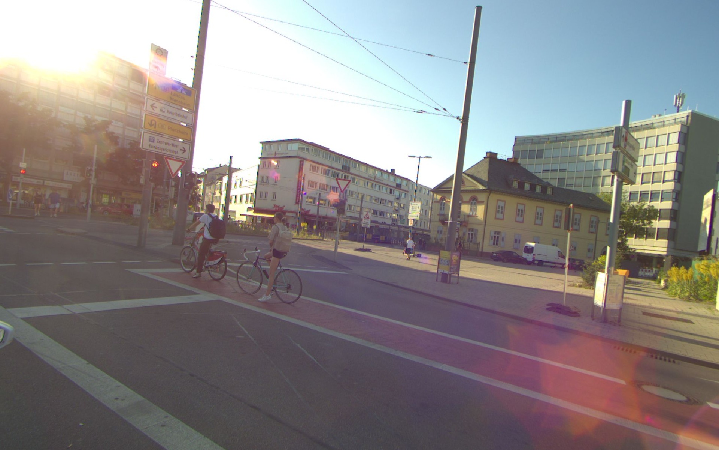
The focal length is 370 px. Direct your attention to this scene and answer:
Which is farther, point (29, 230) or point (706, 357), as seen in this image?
point (29, 230)

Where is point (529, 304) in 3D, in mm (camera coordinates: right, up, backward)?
(5192, -2065, -11386)

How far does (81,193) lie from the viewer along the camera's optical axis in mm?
46686

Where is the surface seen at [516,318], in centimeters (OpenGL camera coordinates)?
(396, -205, -939)

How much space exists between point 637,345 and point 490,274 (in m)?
15.5

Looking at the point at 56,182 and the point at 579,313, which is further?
the point at 56,182

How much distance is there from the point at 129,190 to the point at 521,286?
173 ft

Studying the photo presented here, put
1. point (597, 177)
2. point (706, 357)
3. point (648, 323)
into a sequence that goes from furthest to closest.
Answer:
point (597, 177)
point (648, 323)
point (706, 357)

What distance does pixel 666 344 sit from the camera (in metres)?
8.15

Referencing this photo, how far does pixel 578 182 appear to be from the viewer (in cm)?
7801

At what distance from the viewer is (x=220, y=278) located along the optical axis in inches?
354

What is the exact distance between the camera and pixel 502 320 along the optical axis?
912cm

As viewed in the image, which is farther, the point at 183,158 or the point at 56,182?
the point at 56,182

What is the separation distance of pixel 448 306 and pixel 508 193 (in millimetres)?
45247

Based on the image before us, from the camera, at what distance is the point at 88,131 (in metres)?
41.1

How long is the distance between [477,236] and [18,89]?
5733 centimetres

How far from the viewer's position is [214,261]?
894 cm

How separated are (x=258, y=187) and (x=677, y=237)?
247 ft

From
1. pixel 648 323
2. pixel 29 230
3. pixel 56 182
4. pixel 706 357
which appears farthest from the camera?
pixel 56 182

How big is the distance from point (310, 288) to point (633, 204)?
259 feet

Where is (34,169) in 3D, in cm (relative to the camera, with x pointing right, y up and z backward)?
(-3793, 729, -4292)

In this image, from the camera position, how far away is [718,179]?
6703 cm

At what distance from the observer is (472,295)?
478 inches
